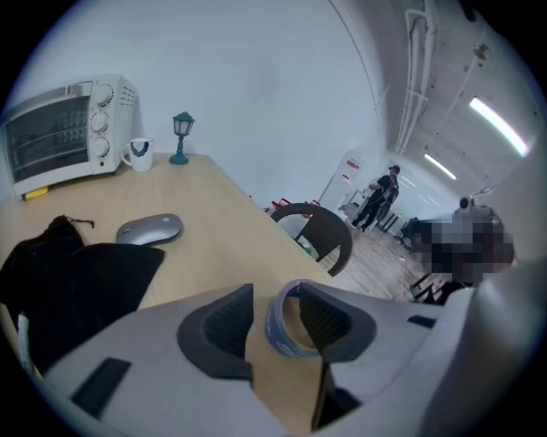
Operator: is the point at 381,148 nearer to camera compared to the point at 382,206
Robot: no
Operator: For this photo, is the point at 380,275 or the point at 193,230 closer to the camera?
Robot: the point at 193,230
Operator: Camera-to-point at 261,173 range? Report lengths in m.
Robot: 0.92 m
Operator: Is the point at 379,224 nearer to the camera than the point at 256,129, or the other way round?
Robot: the point at 256,129
